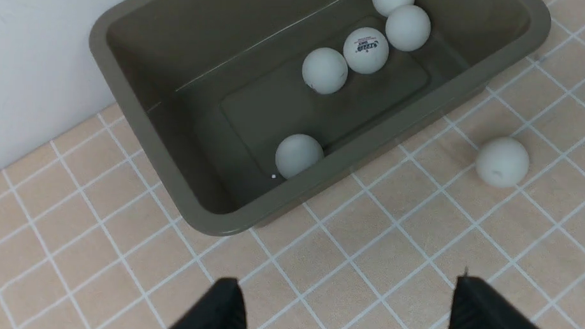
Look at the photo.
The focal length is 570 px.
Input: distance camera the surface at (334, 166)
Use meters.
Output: 0.39 m.
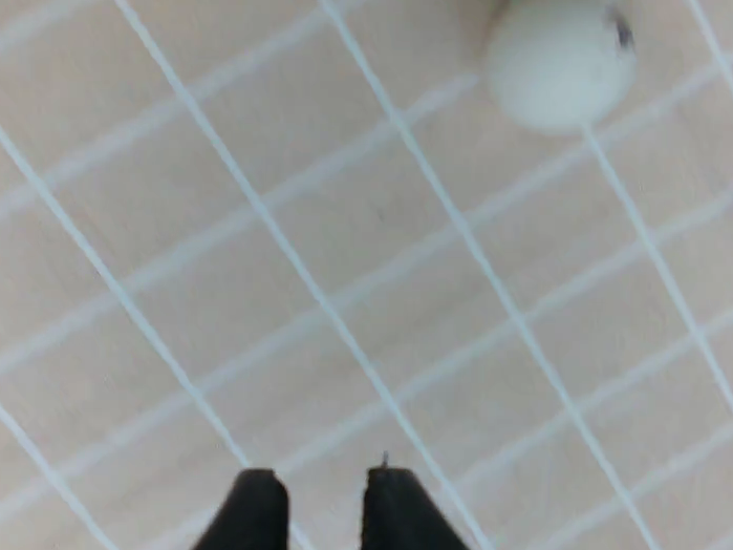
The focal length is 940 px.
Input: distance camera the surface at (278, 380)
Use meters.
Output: 0.28 m.
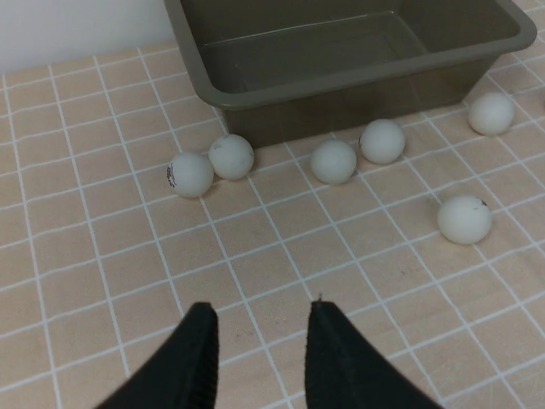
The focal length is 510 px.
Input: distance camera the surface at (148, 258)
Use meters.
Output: 0.41 m.
